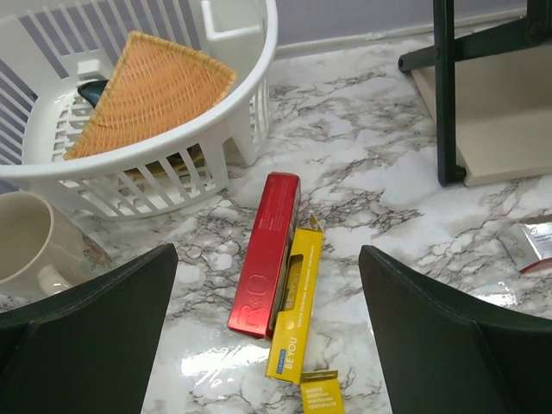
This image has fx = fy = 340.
the red carton at (x=257, y=299) distance from fingertips (cm): 21
the open-flapped yellow carton at (x=290, y=336) L/R: right
the open-flapped yellow carton at (x=290, y=336) observed depth (cm): 33
